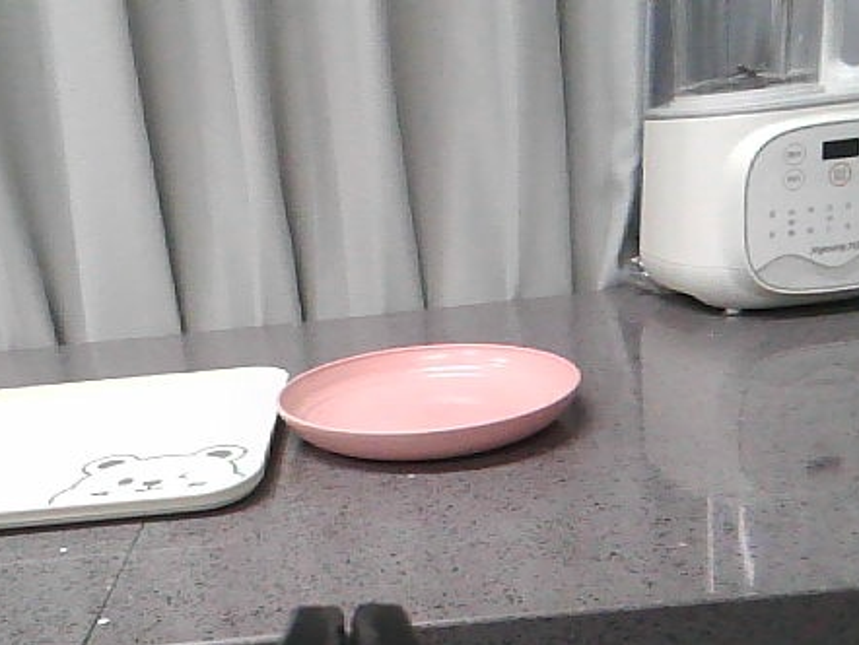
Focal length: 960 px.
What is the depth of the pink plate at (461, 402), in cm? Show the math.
True size ≈ 19.1 cm
Edges: (280, 402), (568, 402)
Size in pixels = 568 - 280 = 288 px
Distance = focal length × true size / size in pixels = 960 × 19.1 / 288 = 63.7 cm
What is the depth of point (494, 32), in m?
0.932
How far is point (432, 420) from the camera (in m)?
0.627
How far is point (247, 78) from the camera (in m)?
0.927
